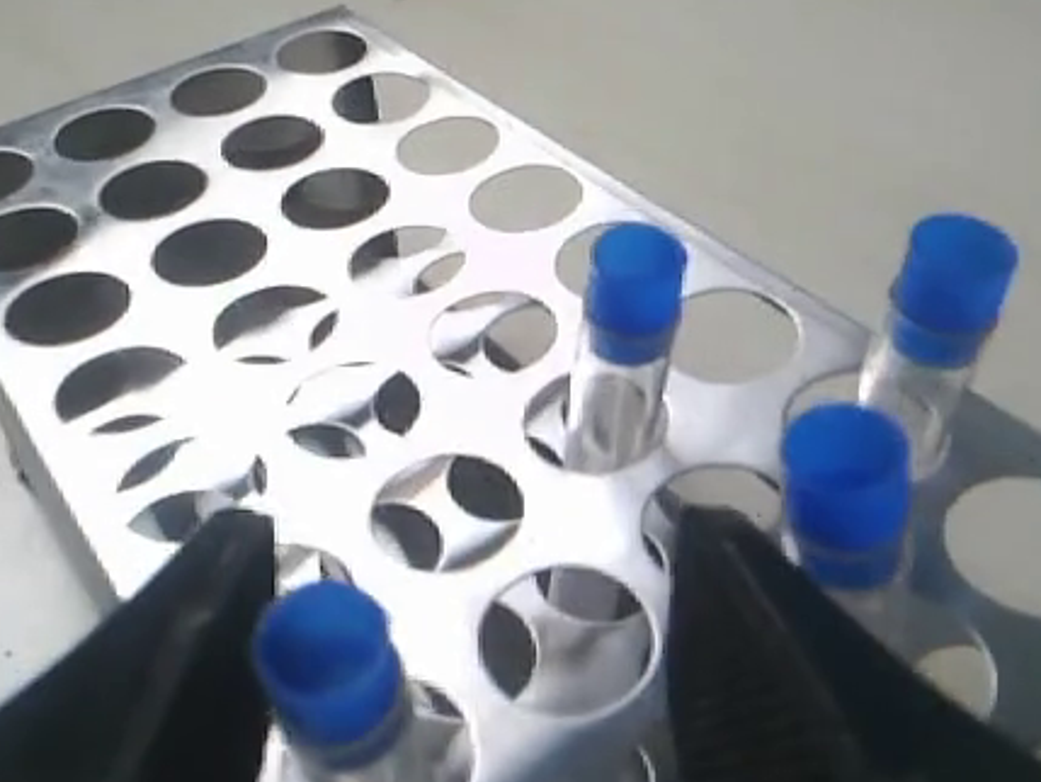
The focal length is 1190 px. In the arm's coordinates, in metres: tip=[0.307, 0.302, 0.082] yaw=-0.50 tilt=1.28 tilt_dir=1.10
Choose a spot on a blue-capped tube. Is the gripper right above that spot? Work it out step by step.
Blue-capped tube: at (957, 273)
Where the gripper would land: (498, 745)
Gap right in the image ≈ 0.056 m
Gap up in the image ≈ 0.032 m
Image right, in the arm's axes = (cos(yaw), sin(yaw)) = (cos(-0.50), sin(-0.50)) = (0.878, -0.479)
Image up, in the arm's axes = (-sin(yaw), cos(yaw)) = (0.479, 0.878)
Move = gap right × image right + gap up × image up = 0.056 × (0.878, -0.479) + 0.032 × (0.479, 0.878) = (0.064, 0.001) m
Goal = tip + move = (0.307, 0.302) + (0.064, 0.001) = (0.371, 0.303) m
Distance to move = √(0.064² + 0.001²) = 0.064 m
Lined up (within 0.02 m)? 0.064 ≥ 0.02, so no
